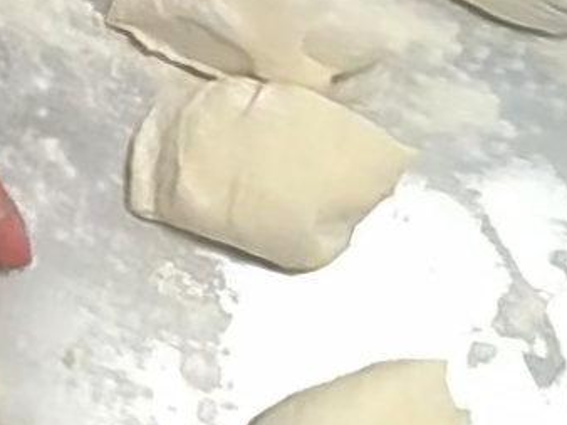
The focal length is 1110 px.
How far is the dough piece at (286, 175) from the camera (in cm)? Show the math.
Opposite edges: (143, 117), (380, 204)
True span ≈ 10.4 cm
Span in pixels = √((380 − 143)² + (204 − 117)²) = 252 px
Depth = focal length × true span / span in pixels = 1110 × 10.4 / 252 = 45.8 cm
